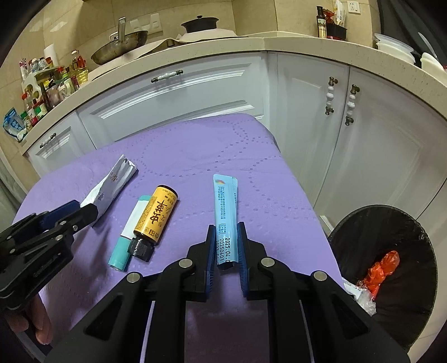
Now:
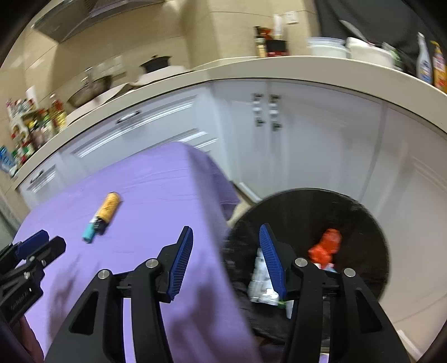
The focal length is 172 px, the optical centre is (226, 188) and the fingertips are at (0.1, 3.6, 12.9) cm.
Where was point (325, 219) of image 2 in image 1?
[391, 240]
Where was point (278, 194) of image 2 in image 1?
[364, 208]
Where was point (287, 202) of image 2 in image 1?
[369, 218]
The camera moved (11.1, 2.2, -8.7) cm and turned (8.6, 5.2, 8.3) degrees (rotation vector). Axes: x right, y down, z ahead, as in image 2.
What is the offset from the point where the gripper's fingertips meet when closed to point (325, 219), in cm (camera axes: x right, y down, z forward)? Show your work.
In image 1: (391, 240)
Lens distortion: too large to triangulate
Depth by eye ≈ 30.2 cm
Right of the camera ≈ 20.1 cm
Down from the camera ≈ 6.3 cm
From the fingertips = (right, down, depth) − fingertips = (20.1, 6.3, 30.2) − (0.1, 3.6, 12.9) = (20.0, 2.7, 17.3) cm
If I closed now, would that point be between the fingertips? no
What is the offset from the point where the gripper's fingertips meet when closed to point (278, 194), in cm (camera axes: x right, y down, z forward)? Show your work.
In image 1: (364, 208)
Lens distortion: too large to triangulate
Depth by eye ≈ 30.9 cm
Right of the camera ≈ 9.6 cm
Down from the camera ≈ 1.2 cm
From the fingertips = (right, down, depth) − fingertips = (9.6, 1.2, 30.9) − (0.1, 3.6, 12.9) = (9.5, -2.4, 18.0) cm
If I closed now, would that point be between the fingertips? no
